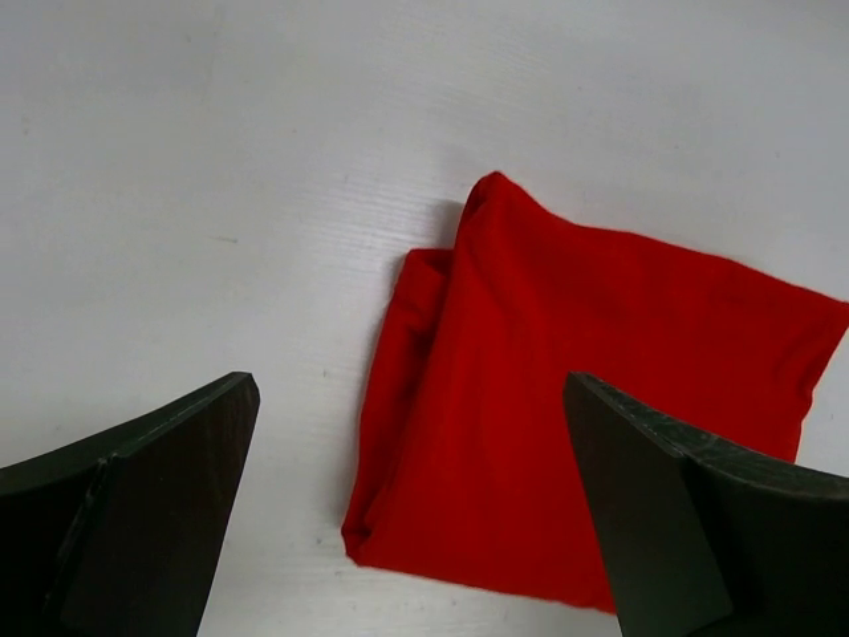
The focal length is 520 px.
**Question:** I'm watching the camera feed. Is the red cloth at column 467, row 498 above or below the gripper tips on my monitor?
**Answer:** In the photo, the red cloth at column 467, row 498 is below the gripper tips.

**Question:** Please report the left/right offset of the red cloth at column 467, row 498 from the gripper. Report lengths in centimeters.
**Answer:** Close to 2.6 cm to the right.

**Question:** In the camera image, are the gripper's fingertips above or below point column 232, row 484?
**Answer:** The gripper's fingertips appear above point column 232, row 484 in the camera image.

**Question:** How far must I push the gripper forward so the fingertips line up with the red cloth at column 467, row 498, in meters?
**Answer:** 0.017 m ahead.

